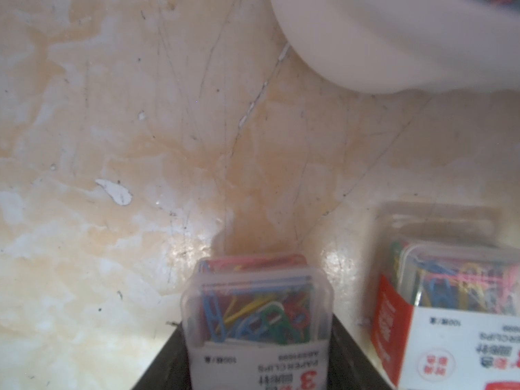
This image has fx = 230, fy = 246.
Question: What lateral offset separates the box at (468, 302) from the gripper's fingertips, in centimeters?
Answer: right 7.6

